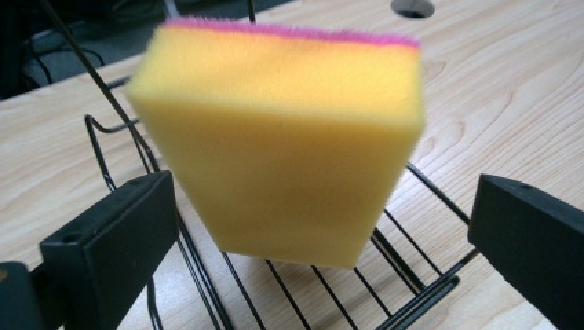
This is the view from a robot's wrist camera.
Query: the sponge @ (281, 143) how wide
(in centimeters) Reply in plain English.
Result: The sponge @ (281, 143) measures 6.6 cm across.
